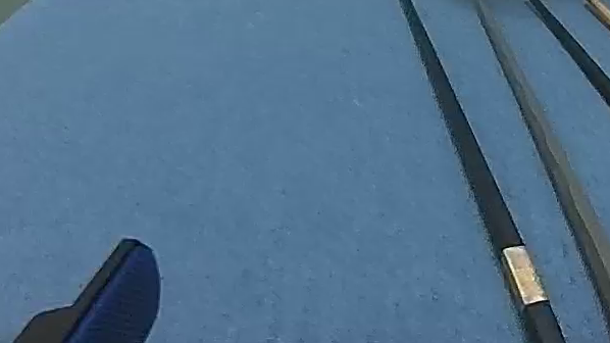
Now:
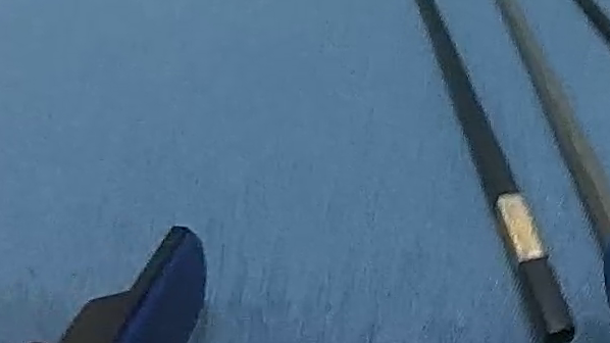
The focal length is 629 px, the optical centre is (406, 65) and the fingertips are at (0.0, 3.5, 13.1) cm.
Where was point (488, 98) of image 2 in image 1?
[492, 155]
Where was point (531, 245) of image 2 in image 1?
[535, 291]
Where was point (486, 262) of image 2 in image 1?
[495, 307]
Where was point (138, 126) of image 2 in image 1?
[167, 183]
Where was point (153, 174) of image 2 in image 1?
[185, 229]
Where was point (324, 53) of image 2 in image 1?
[338, 113]
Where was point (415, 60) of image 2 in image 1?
[424, 119]
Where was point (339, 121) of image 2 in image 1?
[356, 179]
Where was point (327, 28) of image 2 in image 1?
[340, 88]
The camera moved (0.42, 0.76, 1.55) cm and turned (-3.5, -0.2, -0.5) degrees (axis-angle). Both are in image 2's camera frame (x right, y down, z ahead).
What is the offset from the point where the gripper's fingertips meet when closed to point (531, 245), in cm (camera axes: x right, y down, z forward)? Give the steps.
Same point in image 1: (535, 291)
Lens distortion: too large to triangulate
Depth: about 13.6 cm
Right of the camera: about 2.8 cm
Down from the camera: about 4.1 cm
Offset = (right, down, depth) - fingertips = (2.8, 4.1, 13.6) - (0.0, 3.5, 13.1) = (2.8, 0.6, 0.5) cm
Between the fingers? maybe
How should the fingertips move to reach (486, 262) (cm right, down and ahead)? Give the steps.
Same point in image 1: (495, 307)
Lens distortion: too large to triangulate
Depth: about 13.9 cm
Right of the camera: about 1.9 cm
Down from the camera: about 4.5 cm
Offset = (right, down, depth) - fingertips = (1.9, 4.5, 13.9) - (0.0, 3.5, 13.1) = (1.9, 1.0, 0.8) cm
Between the fingers? maybe
